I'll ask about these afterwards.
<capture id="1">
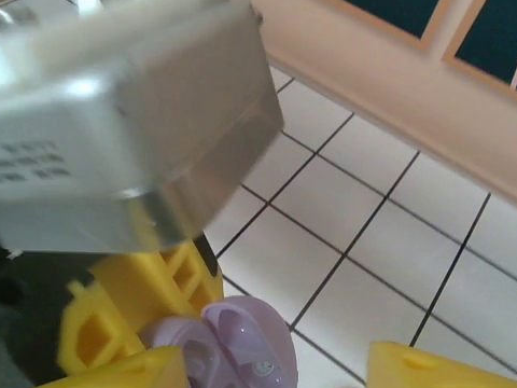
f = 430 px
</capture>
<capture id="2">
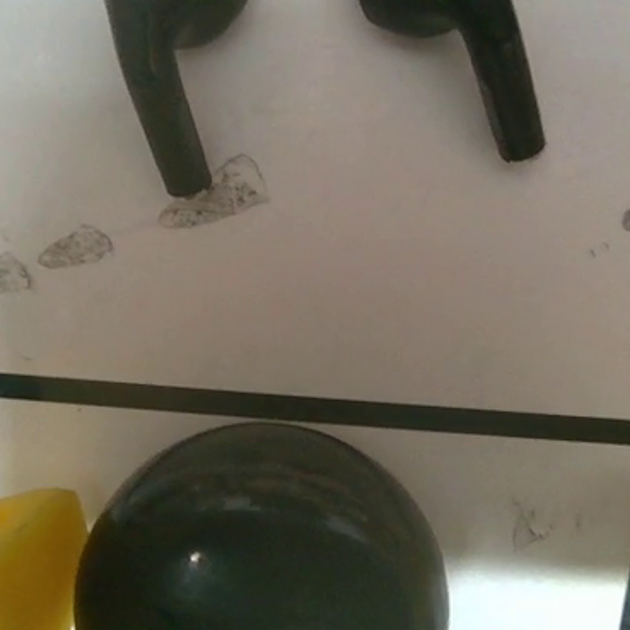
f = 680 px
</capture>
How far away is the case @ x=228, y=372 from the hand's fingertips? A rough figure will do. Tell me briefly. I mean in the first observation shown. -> Straight-line range from the fingertips to the case @ x=228, y=372: 46 mm.
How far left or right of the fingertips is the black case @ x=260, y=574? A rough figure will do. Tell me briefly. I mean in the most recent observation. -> Taken left-right from the claw, the black case @ x=260, y=574 is located 13 mm left.
